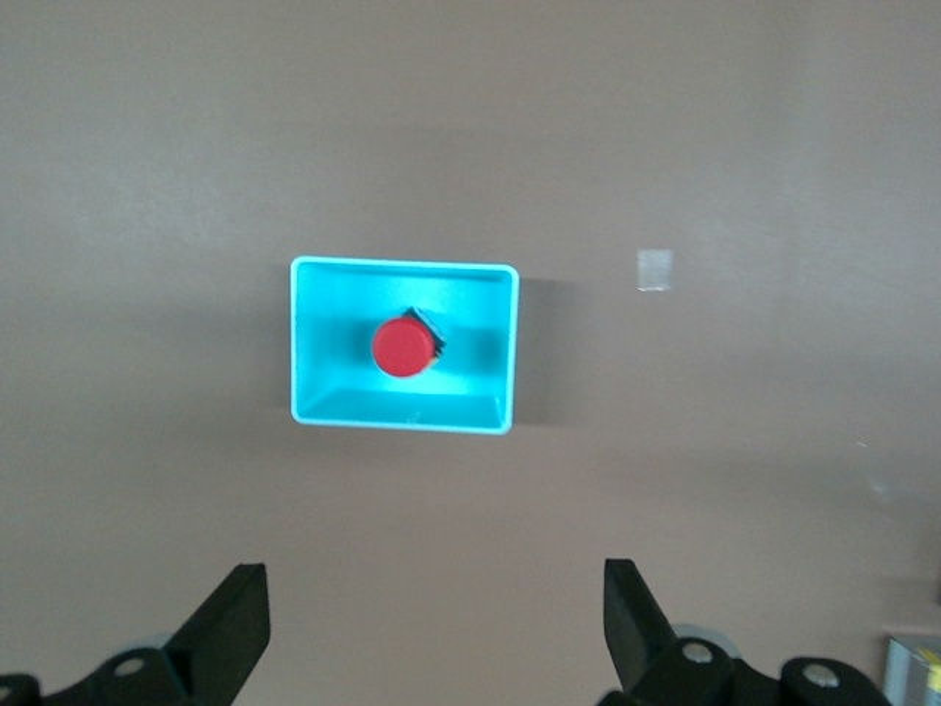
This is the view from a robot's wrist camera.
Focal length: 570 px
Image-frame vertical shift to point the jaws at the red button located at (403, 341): Up.
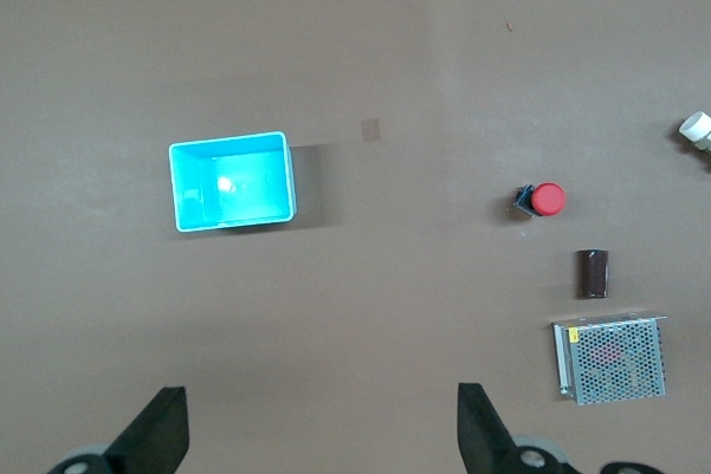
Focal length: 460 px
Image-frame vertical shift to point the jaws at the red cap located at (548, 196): Up.
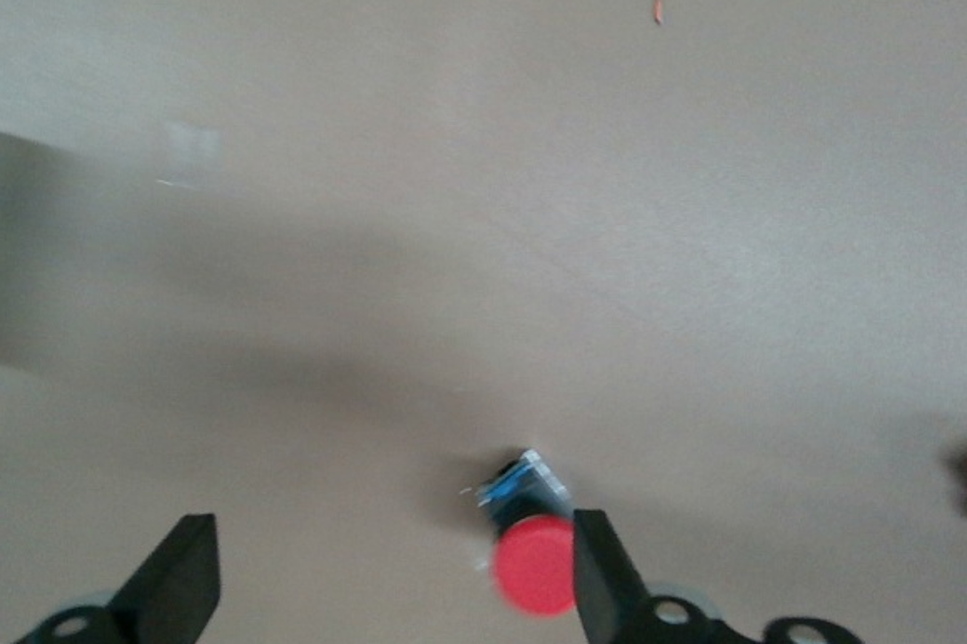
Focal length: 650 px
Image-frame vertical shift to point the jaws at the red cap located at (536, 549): Down.
